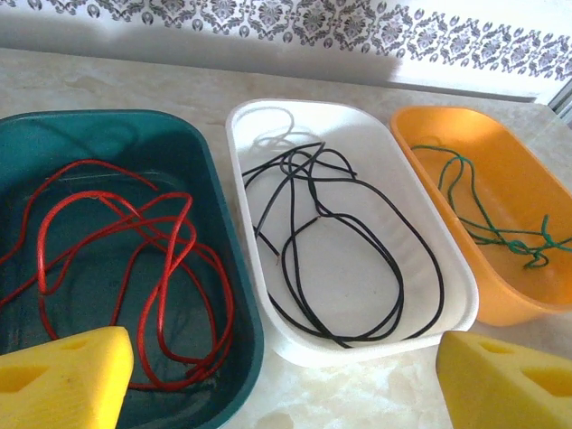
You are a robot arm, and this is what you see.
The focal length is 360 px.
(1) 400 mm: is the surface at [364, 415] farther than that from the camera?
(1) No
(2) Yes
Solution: (1) No
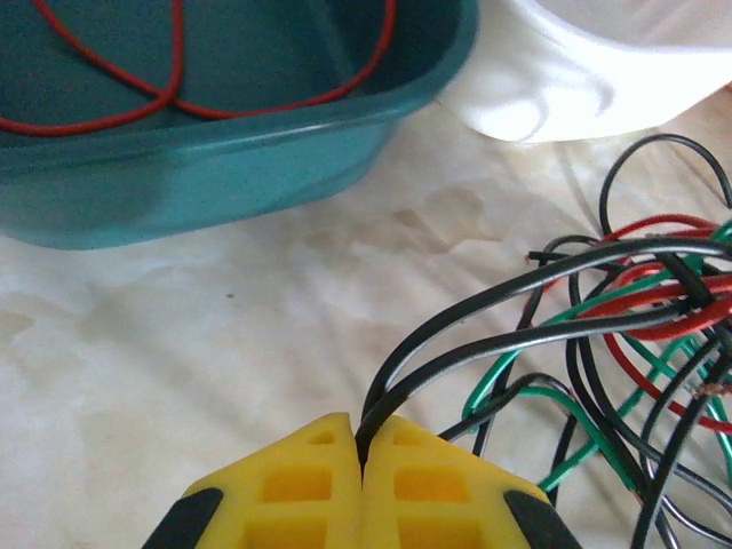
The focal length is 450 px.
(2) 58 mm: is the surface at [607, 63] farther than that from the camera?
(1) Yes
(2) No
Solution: (1) Yes
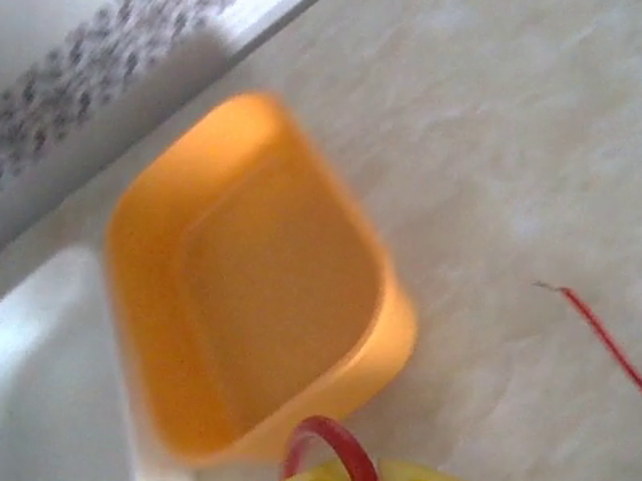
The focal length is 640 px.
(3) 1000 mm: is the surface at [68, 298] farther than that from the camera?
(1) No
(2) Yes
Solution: (1) No
